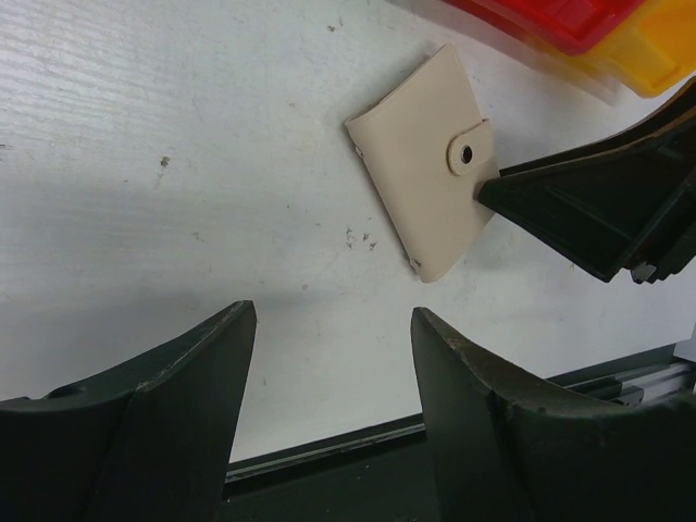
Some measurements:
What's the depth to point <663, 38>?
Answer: 31.6 centimeters
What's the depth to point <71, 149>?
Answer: 14.7 centimeters
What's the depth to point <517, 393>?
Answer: 7.5 centimeters
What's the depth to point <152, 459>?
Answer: 7.5 centimeters
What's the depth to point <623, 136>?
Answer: 23.9 centimeters
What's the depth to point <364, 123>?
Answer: 19.8 centimeters
